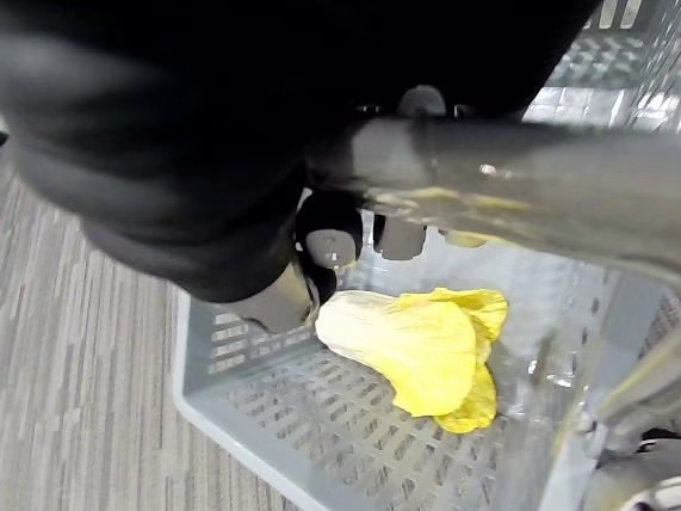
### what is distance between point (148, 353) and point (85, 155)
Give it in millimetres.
931 millimetres

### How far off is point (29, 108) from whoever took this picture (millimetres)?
46 millimetres

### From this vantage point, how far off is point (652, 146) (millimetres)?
49 millimetres

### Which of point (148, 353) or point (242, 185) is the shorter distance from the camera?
point (242, 185)

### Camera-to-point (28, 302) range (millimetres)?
1217 millimetres

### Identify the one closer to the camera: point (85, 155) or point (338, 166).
point (85, 155)

